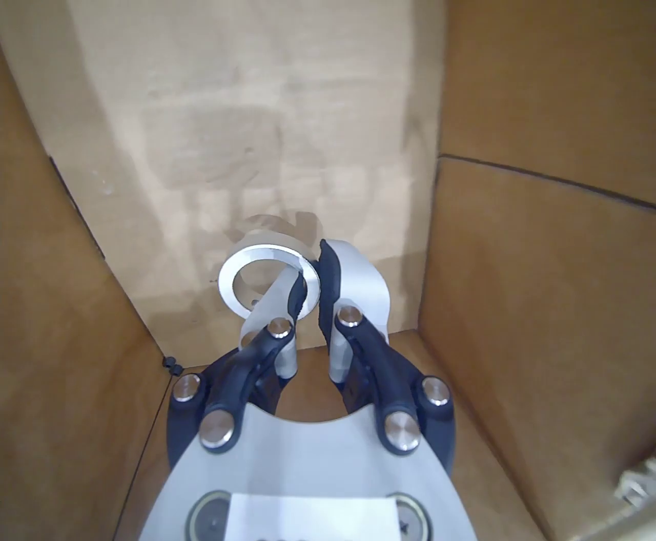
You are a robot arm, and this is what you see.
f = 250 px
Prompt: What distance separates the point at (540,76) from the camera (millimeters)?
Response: That's 79 mm.

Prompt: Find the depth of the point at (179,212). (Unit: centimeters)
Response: About 14.5 cm.

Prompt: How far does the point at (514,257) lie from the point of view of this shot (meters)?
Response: Depth: 0.112 m.

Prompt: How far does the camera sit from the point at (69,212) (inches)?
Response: Roughly 5.1 in.

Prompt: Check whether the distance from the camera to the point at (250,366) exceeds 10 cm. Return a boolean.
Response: False

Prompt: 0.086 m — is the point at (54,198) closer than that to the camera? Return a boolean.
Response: False

